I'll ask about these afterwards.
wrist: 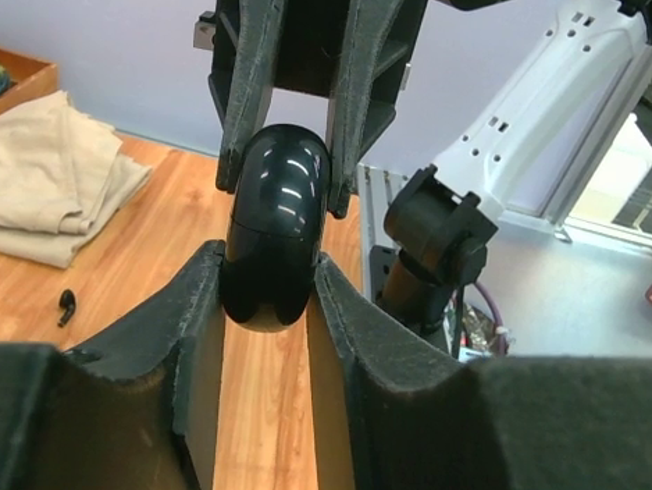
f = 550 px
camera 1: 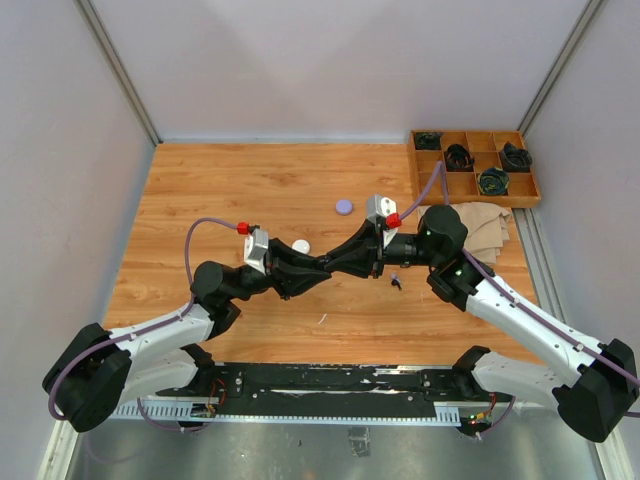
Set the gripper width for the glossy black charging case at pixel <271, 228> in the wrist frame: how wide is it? 0.8 inches.
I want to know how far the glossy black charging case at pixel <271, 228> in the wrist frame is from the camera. 4.3 inches.
